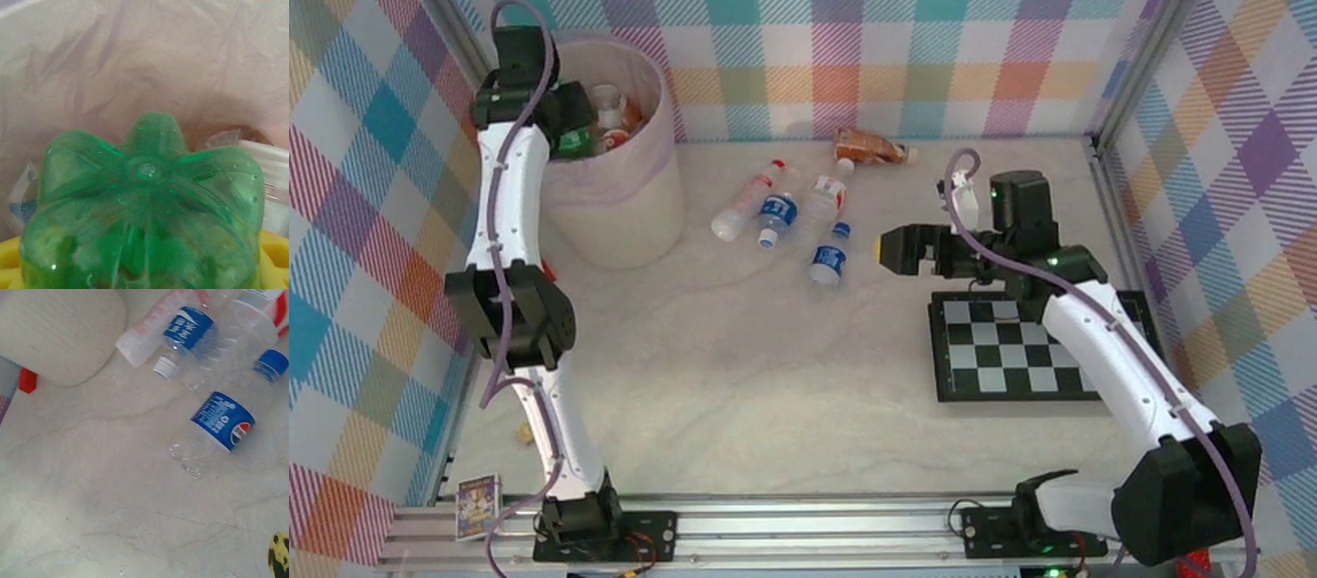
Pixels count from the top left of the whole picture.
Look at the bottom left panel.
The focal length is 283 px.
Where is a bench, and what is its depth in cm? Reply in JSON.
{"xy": [112, 506], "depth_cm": 41.0}
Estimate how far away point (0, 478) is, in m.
0.636
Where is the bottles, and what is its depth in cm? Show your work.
Position in the image: (221, 423)
Endpoints: (183, 466), (280, 353)
Span in pixels = √((280 - 183)² + (466 - 353)²) = 149 px
True span ≈ 15.8 cm
Distance = focal length · true span / span in pixels = 283 · 15.8 / 149 = 30.0 cm
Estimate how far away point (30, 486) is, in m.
0.553
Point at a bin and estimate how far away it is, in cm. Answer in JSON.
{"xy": [55, 326], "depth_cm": 43.0}
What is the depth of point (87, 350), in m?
0.489
